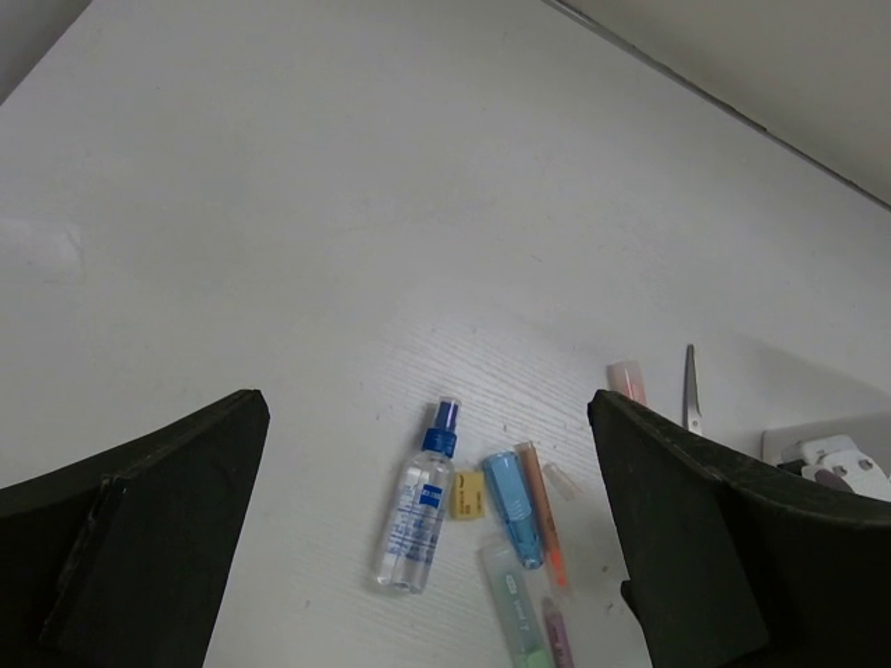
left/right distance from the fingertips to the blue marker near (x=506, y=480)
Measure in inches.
I'd say 1.8 inches to the right.
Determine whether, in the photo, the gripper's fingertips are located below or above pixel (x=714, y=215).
The gripper's fingertips appear below pixel (x=714, y=215) in the photo.
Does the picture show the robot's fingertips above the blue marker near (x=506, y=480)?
Yes.
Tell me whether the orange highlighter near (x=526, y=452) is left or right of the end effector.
Should be right.
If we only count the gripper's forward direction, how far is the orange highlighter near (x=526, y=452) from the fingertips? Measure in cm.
Roughly 11.1 centimetres.
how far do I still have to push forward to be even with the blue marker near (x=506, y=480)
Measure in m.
Something like 0.087 metres.
